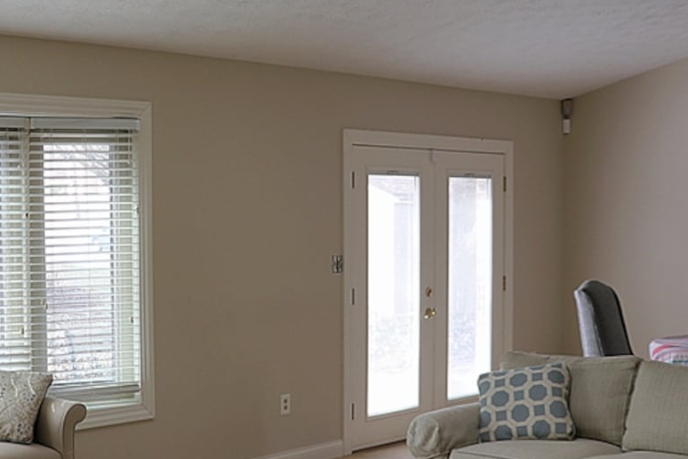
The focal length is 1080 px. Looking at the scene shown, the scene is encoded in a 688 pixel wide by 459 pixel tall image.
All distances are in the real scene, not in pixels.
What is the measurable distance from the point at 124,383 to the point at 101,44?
5.61 ft

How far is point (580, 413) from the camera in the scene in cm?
488

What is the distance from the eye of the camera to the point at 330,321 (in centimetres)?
648

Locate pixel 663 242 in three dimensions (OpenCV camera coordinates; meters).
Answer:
(2.23, 0.10, 7.99)

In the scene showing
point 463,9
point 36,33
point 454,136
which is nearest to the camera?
point 36,33

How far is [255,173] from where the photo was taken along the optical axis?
6.00 m

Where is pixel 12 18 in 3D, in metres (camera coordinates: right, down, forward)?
(-1.45, -0.93, 4.63)

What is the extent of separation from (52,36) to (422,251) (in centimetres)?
302

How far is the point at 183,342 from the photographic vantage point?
560 centimetres

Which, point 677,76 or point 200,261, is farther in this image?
point 677,76

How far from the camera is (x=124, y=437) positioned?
17.5ft

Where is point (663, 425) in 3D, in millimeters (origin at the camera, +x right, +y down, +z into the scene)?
(1286, 800, 4574)

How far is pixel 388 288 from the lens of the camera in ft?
22.6

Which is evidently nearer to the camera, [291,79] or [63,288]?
[63,288]

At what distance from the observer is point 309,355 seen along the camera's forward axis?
635 cm

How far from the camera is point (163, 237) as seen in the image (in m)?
5.49

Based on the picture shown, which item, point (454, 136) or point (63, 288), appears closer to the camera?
point (63, 288)

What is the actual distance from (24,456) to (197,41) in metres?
2.26

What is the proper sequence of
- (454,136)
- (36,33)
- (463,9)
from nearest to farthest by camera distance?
(36,33), (463,9), (454,136)

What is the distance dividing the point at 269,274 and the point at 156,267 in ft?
2.74

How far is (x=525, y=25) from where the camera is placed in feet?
20.5

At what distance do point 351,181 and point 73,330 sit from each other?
209cm

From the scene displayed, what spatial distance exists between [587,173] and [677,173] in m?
0.72
